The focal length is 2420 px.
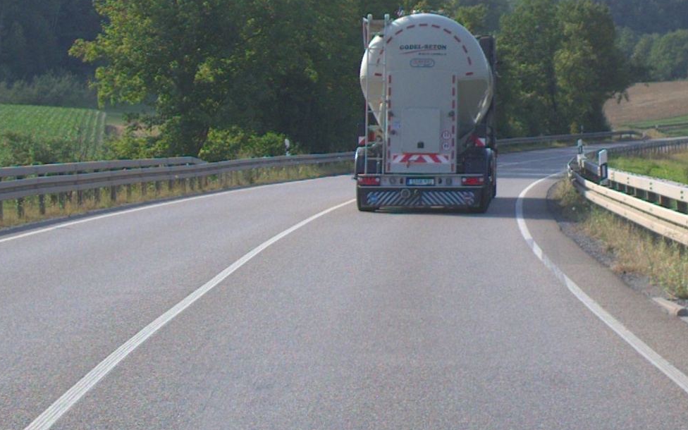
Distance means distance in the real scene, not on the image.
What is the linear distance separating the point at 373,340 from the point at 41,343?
8.04 ft

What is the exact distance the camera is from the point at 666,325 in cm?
1981

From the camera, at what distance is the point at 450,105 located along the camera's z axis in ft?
148

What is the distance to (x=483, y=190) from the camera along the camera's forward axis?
148ft

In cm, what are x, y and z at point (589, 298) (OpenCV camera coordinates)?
(232, 79, 2284)

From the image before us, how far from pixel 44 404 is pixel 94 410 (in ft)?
1.54

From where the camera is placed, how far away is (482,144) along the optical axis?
46353mm

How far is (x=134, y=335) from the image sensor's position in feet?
59.0

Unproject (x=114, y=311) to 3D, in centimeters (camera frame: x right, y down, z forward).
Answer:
(-195, 81, 2054)

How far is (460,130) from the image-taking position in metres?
44.7

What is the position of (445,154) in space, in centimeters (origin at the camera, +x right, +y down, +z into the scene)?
(188, -113, 4501)

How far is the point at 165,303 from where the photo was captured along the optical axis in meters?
21.4

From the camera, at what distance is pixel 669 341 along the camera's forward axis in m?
18.2

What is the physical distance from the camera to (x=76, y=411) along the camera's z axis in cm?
1326
